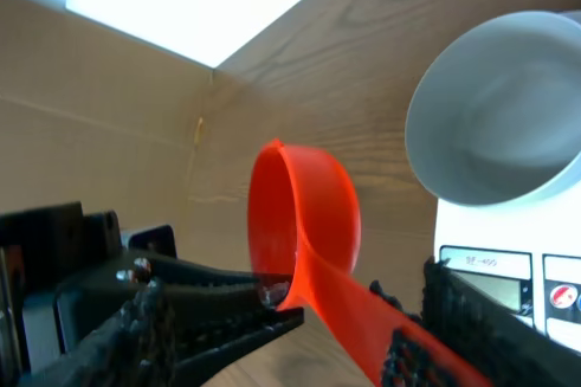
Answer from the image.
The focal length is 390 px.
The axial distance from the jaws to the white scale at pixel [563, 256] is 11.7 centimeters.
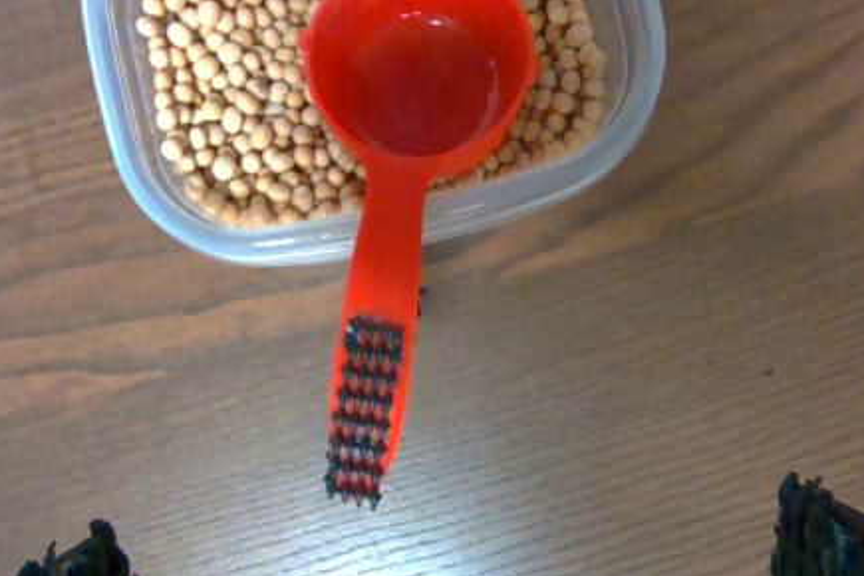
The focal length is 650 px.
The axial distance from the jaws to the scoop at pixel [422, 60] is 15.0 centimeters.
